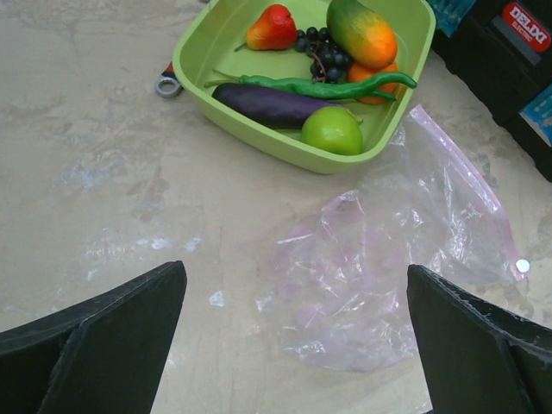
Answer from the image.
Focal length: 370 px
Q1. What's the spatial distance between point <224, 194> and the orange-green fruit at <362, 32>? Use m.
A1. Roughly 0.269 m.

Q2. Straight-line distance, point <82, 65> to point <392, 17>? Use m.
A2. Roughly 0.466 m.

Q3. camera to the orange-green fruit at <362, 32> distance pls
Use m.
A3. Roughly 0.463 m.

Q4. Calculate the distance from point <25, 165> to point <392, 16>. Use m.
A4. Roughly 0.557 m.

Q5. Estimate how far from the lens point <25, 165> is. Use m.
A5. Roughly 0.455 m.

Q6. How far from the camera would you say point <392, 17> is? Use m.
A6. Roughly 0.585 m.

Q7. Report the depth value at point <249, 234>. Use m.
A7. Roughly 0.450 m.

